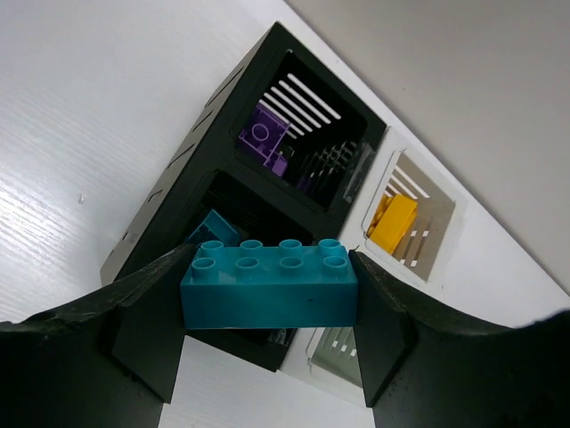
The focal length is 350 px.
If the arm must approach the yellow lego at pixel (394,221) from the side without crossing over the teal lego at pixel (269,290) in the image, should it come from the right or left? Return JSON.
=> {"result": "right"}
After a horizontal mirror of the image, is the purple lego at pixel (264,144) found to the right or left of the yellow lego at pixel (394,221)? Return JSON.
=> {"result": "right"}
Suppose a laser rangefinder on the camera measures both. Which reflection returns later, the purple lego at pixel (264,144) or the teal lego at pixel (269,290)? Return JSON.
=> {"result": "the purple lego"}
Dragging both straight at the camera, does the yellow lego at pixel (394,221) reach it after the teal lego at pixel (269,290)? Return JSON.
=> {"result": "yes"}
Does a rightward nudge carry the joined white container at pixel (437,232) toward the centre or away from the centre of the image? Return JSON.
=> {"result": "away from the centre"}
